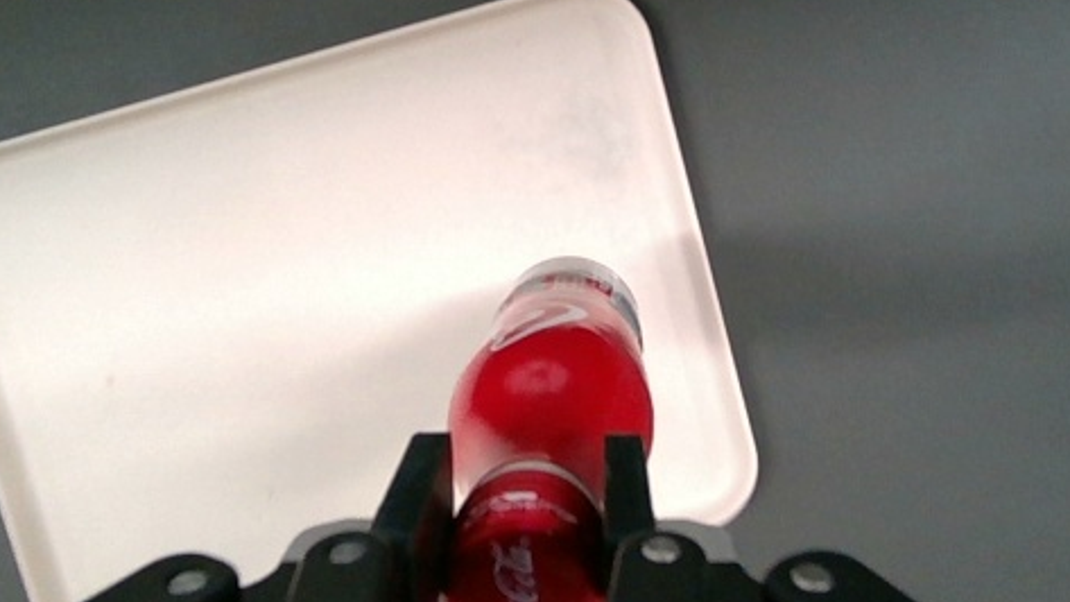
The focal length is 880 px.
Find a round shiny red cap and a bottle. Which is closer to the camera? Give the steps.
Round shiny red cap: pixel (525, 591), depth ~ 12.9 cm
Bottle: pixel (555, 385), depth ~ 18.3 cm
Depths: 12.9 < 18.3
Closer to the camera: round shiny red cap
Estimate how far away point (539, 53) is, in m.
0.405
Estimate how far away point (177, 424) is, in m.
0.434
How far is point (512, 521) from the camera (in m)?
0.130
